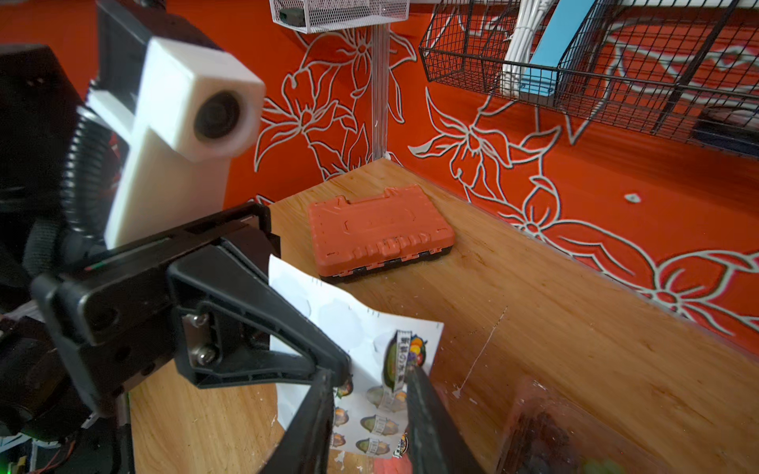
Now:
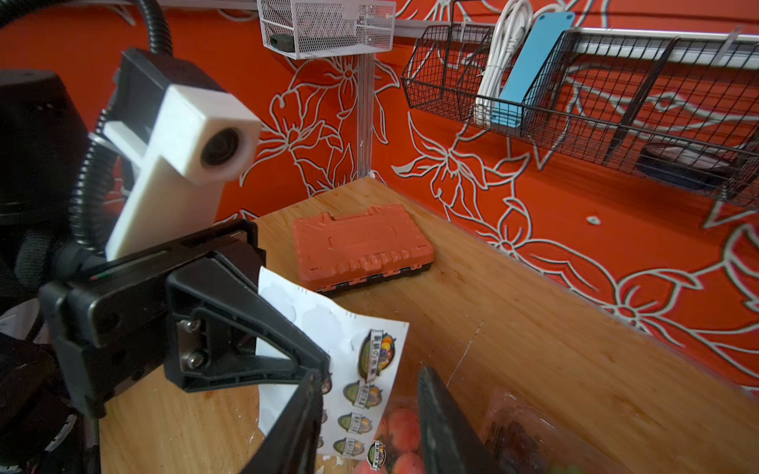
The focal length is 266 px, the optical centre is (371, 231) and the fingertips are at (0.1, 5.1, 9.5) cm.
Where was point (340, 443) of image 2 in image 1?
[363, 443]
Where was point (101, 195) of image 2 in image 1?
[94, 177]
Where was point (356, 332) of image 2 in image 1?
[380, 332]
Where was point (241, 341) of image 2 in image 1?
[255, 335]
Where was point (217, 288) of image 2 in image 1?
[223, 280]
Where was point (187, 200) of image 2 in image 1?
[186, 181]
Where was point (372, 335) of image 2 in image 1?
[398, 337]
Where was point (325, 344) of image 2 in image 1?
[345, 342]
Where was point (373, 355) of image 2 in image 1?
[400, 360]
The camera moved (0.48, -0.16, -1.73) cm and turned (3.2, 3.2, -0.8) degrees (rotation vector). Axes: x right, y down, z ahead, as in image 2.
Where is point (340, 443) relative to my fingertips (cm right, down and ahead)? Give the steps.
In image 1: (363, 443)
Lens distortion: small
Without the rotation = (363, 443) rotated by (-3.2, -3.2, 0.8) degrees = (344, 469)
Parallax in y = 469 - 443 = 26 px
Pixels from centre = 469 - 231 = 238 px
Depth = (focal length · move down - pixels from centre · move ahead) / parallax = (266 · (-0.16) - 238 · (-1.73)) / 26 = (-42.56 - (-411.74)) / 26 = 369.18 / 26 = 14.2 cm
Right of the camera ≈ -1.7 cm
Down from the camera ≈ 10.6 cm
From the fingertips = (right, down, depth) - fingertips = (-1.7, 10.6, 14.2) - (0.1, 5.1, 9.5) = (-1.8, 5.5, 4.7) cm
Would closing now pinch that exact spot? no
